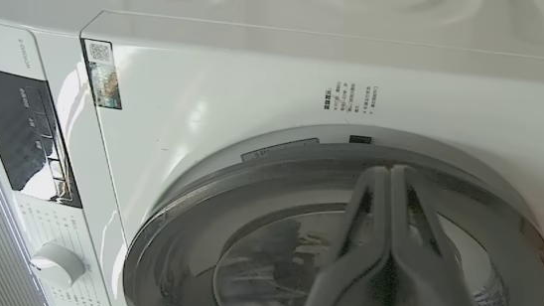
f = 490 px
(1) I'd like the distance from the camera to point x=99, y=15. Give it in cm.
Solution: about 46.6 cm
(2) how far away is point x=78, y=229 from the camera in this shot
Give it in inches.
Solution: about 23.7 in
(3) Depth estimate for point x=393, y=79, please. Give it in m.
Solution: about 0.411 m
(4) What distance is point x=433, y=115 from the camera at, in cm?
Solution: about 42.6 cm
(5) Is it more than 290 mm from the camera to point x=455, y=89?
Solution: yes
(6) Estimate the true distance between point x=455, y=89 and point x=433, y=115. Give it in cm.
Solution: about 3.3 cm
